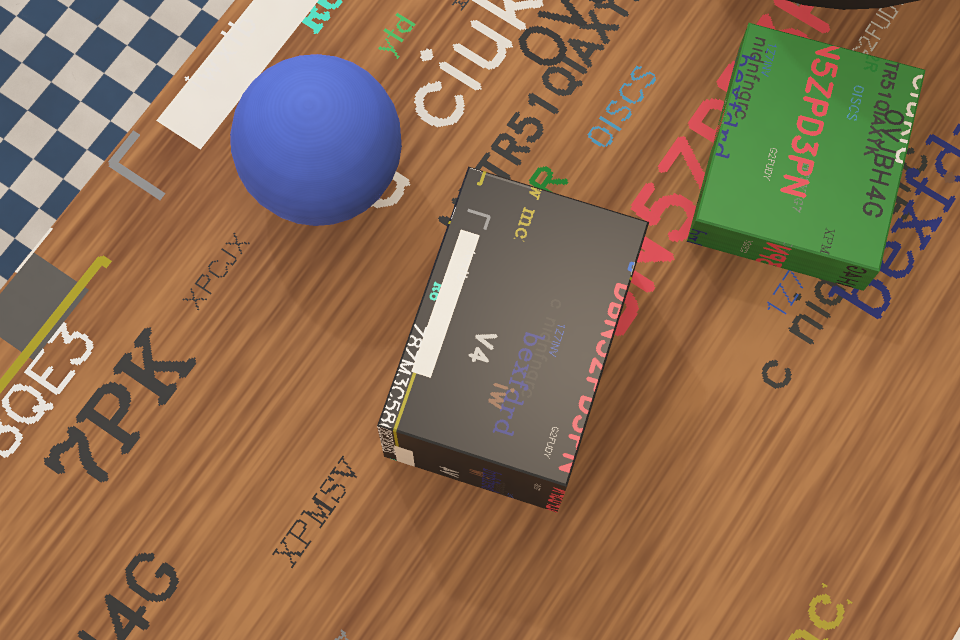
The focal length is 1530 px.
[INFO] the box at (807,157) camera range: 607 millimeters
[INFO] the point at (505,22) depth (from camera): 651 millimeters
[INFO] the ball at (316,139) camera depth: 565 millimeters
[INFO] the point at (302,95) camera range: 568 millimeters
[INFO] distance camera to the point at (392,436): 552 millimeters
